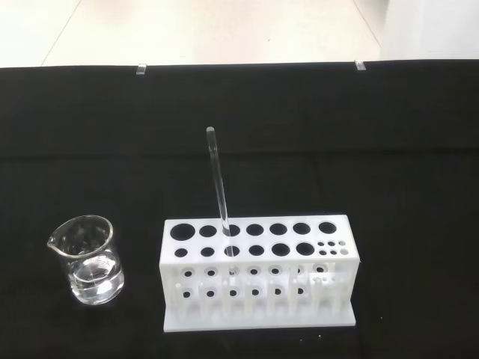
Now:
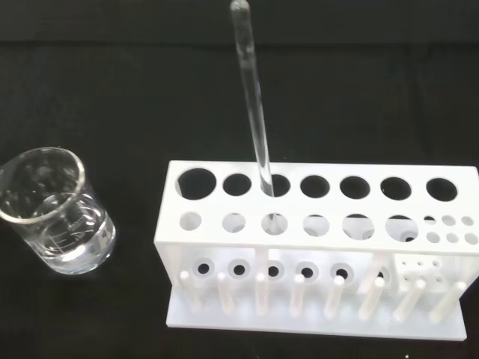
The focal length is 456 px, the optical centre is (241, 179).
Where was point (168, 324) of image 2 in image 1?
[164, 330]
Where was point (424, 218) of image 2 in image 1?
[318, 243]
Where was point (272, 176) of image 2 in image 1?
[229, 225]
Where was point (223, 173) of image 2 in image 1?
[199, 225]
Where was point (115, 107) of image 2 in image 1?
[117, 197]
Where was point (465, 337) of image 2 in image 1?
[355, 323]
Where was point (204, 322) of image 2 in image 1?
[189, 326]
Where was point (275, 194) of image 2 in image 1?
[231, 235]
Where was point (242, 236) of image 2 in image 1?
[213, 258]
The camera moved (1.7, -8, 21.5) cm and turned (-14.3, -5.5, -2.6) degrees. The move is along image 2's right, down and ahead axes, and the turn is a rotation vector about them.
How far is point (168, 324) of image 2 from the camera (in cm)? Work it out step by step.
In image 1: (164, 330)
Lens distortion: small
Without the rotation = (164, 330) rotated by (14.3, 5.5, 2.6) degrees = (207, 208)
Parallax in y = 208 − 324 = -116 px
Pixels from centre = 208 − 179 = 29 px
Depth = (focal length × move down − pixels from centre × move ahead) / parallax = (456 × (-8) − 29 × 21.5) / (-116) = (-3648 − 623.5) / (-116) = -4271.5 / (-116) = 36.8 cm
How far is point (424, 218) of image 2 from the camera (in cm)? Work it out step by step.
In image 1: (318, 243)
Lens distortion: small
Without the rotation = (318, 243) rotated by (14.3, 5.5, 2.6) degrees = (363, 133)
Parallax in y = 133 − 218 = -85 px
Pixels from centre = 133 − 179 = -46 px
Depth = (focal length × move down − pixels from centre × move ahead) / parallax = (456 × (-8) − (-46) × 21.5) / (-85) = (-3648 − (-989)) / (-85) = -2659 / (-85) = 31.3 cm
